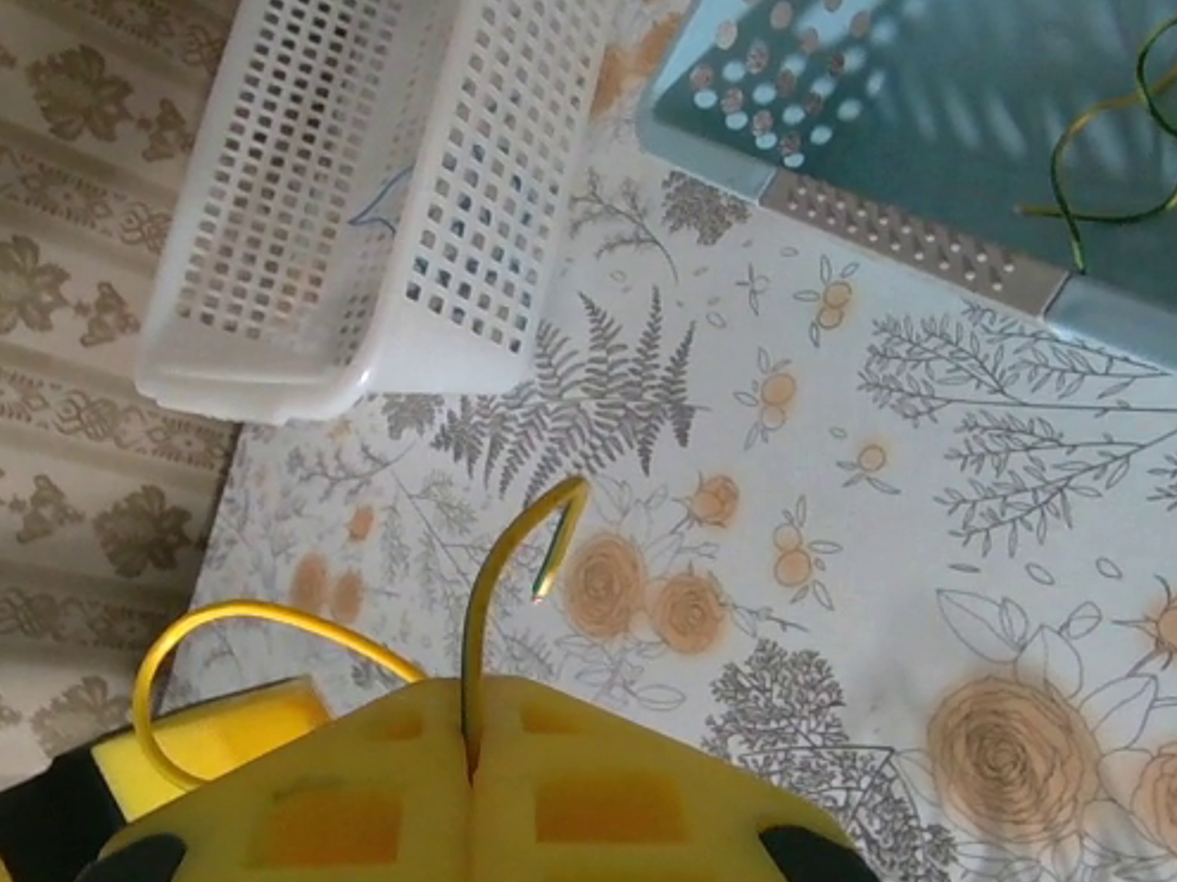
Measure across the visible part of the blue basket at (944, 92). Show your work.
True span ≈ 13.1 cm
Opposite edges: (650, 92), (1123, 92)
Span in the image = 1123 - 650 = 473 px
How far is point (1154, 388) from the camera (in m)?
0.232
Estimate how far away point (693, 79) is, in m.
0.287
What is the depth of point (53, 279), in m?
0.635
